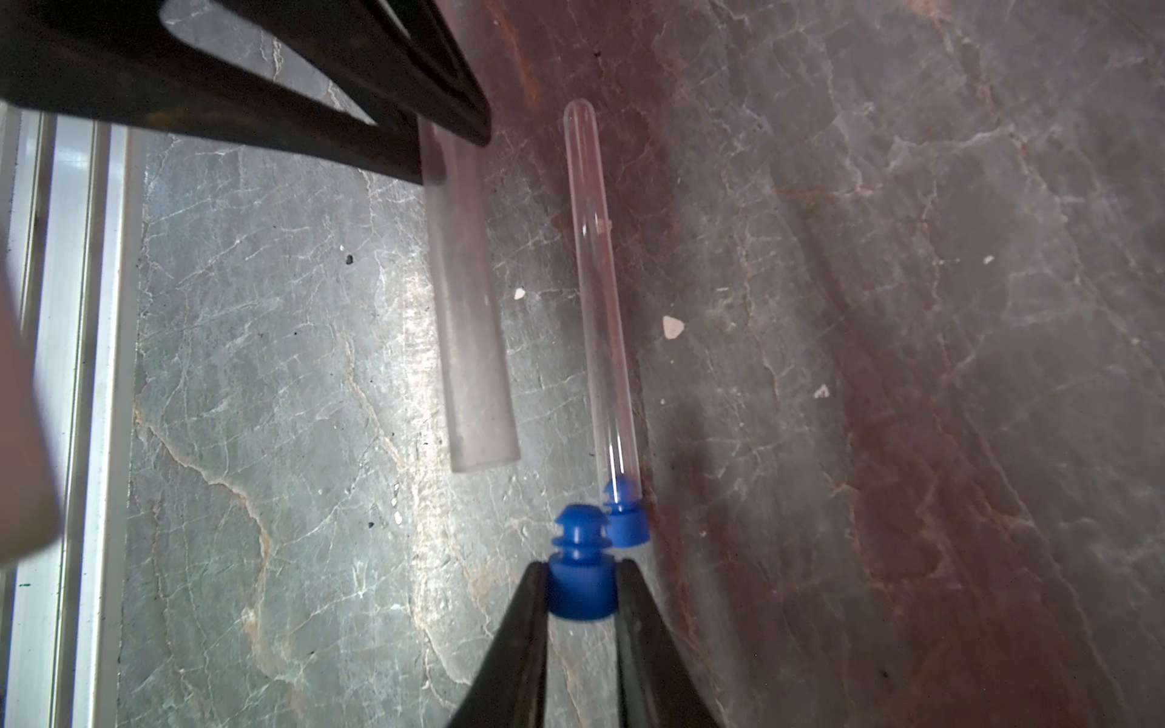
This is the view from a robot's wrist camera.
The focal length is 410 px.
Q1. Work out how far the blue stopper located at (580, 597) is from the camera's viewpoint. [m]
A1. Maybe 0.087 meters.

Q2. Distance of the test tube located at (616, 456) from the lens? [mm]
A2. Maybe 157 millimeters.

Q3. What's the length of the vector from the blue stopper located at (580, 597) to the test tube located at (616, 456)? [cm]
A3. About 7.3 centimeters.

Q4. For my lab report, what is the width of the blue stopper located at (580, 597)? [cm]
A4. I'd say 1.5 centimeters.

